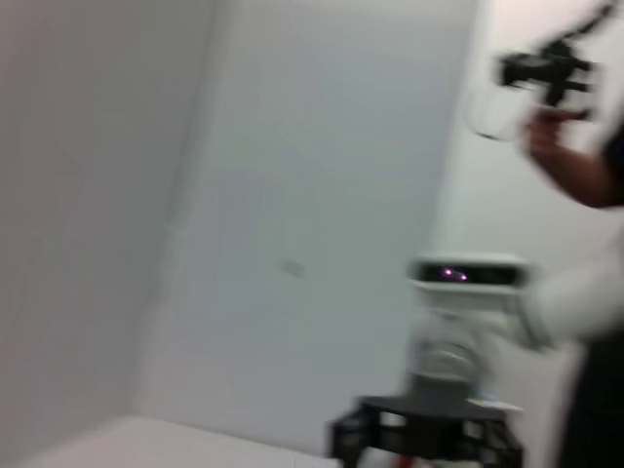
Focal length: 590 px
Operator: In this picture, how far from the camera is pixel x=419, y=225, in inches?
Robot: About 34.8 in.
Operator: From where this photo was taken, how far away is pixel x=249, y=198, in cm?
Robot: Pixel x=249, y=198 sits about 93.7 cm away.
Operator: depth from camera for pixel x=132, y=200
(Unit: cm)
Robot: Somewhere near 81.0 cm.
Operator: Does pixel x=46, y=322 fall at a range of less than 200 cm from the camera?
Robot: yes
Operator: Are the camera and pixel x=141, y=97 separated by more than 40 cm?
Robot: yes
